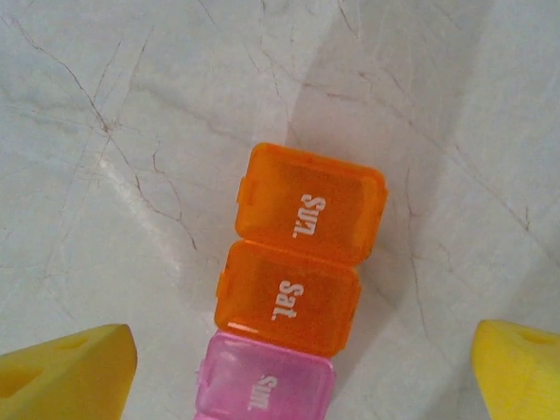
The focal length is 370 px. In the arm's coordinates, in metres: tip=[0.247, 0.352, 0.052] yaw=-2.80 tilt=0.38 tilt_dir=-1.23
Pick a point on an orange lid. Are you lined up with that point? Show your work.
Orange lid: at (309, 203)
Spot straight below the gripper: (301, 318)
Offset right in the image ≈ 0.003 m
Offset up in the image ≈ 0.034 m
Image right, in the arm's axes = (cos(yaw), sin(yaw)) = (cos(-2.80), sin(-2.80)) = (-0.942, -0.335)
Image up, in the arm's axes = (-sin(yaw), cos(yaw)) = (0.335, -0.942)
Move = offset right · image right + offset up · image up = 0.003 · (-0.942, -0.335) + 0.034 · (0.335, -0.942) = (0.009, -0.033) m
Target = tip + move = (0.247, 0.352) + (0.009, -0.033) = (0.256, 0.319) m
Distance to move = √(0.009² + (-0.033)²) = 0.034 m
Lined up (within 0.02 m)? 0.034 ≥ 0.02, so no
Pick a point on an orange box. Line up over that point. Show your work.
Orange box: at (288, 300)
Spot straight below the gripper: (301, 318)
Offset right in the image ≈ -0.003 m
Offset up in the image ≈ 0.005 m
Image right, in the arm's axes = (cos(yaw), sin(yaw)) = (cos(-2.80), sin(-2.80)) = (-0.942, -0.335)
Image up, in the arm's axes = (-sin(yaw), cos(yaw)) = (0.335, -0.942)
Move = offset right · image right + offset up · image up = -0.003 · (-0.942, -0.335) + 0.005 · (0.335, -0.942) = (0.005, -0.004) m
Target = tip + move = (0.247, 0.352) + (0.005, -0.004) = (0.252, 0.348) m
Distance to move = √(0.005² + (-0.004)²) = 0.006 m
Lined up before moving (within 0.02 m)? 0.006 < 0.02, so yes
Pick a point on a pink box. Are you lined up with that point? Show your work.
Pink box: at (256, 385)
Spot straight below the gripper: (301, 318)
Offset right in the image ≈ -0.014 m
Offset up in the image ≈ -0.022 m
Image right, in the arm's axes = (cos(yaw), sin(yaw)) = (cos(-2.80), sin(-2.80)) = (-0.942, -0.335)
Image up, in the arm's axes = (-sin(yaw), cos(yaw)) = (0.335, -0.942)
Move = offset right · image right + offset up · image up = -0.014 · (-0.942, -0.335) + (-0.022) · (0.335, -0.942) = (0.006, 0.025) m
Target = tip + move = (0.247, 0.352) + (0.006, 0.025) = (0.253, 0.377) m
Distance to move = √(0.006² + 0.025²) = 0.026 m
Lined up (within 0.02 m)? 0.026 ≥ 0.02, so no
